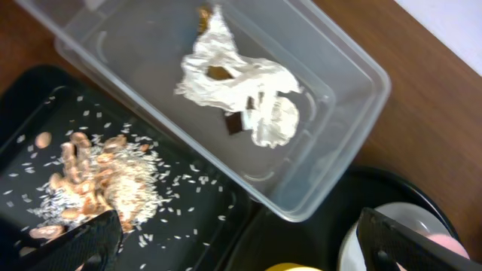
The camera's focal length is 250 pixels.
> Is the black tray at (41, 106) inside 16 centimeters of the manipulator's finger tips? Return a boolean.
False
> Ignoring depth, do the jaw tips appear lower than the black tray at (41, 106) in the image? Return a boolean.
True
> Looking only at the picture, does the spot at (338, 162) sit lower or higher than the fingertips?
Higher
